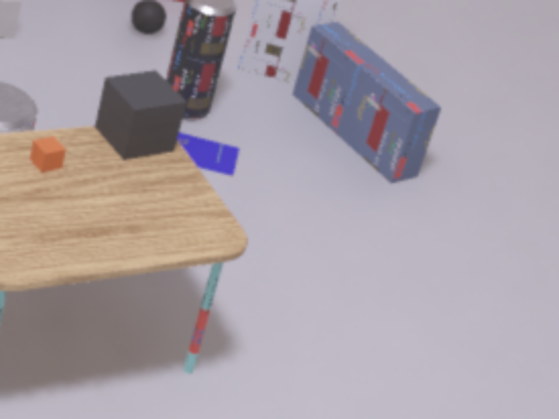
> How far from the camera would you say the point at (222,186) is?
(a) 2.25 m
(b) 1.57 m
(b) 1.57 m
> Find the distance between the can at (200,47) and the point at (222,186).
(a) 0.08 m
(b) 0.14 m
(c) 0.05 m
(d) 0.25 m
(b) 0.14 m
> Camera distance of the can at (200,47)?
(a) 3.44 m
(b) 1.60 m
(b) 1.60 m
